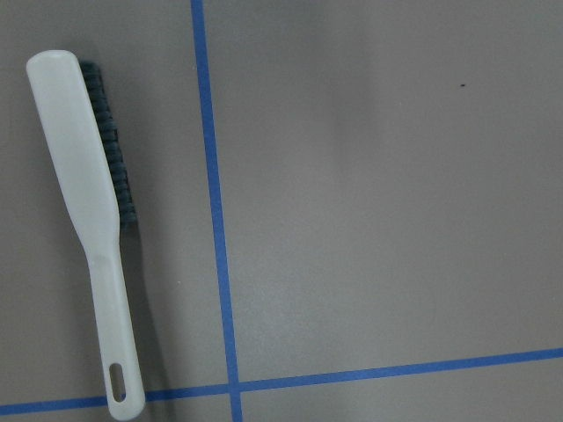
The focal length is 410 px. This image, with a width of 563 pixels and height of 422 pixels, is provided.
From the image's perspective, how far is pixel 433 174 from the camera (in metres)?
0.375

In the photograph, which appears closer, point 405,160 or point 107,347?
point 107,347

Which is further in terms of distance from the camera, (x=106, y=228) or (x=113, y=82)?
(x=113, y=82)

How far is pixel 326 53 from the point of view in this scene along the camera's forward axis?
1.172 feet

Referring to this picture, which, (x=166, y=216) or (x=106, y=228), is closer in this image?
(x=106, y=228)

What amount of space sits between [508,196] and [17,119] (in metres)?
0.448

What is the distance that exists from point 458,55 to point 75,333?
0.431 m

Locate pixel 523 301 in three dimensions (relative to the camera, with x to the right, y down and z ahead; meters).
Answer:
(0.235, 0.089, 0.395)

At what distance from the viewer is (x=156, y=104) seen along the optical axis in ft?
1.166

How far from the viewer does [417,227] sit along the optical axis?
38.0 cm

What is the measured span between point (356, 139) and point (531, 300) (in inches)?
9.21

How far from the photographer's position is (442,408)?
0.404 m

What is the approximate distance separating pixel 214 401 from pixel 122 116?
279mm

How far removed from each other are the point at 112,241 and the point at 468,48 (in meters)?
0.346

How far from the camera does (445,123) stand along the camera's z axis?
37.0 centimetres

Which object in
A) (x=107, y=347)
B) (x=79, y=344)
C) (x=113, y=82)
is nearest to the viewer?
(x=107, y=347)

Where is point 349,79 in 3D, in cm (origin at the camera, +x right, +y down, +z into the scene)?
(5.9, -11.6, 36.1)

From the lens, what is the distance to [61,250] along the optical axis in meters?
0.367

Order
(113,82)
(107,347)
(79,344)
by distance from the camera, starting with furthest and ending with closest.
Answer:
(79,344), (113,82), (107,347)

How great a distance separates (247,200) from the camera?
1.212 feet

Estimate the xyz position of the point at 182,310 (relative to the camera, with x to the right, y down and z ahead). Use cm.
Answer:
(-9.3, 9.4, 37.9)

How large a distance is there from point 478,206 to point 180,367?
319 millimetres

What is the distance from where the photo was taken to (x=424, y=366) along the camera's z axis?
0.398m
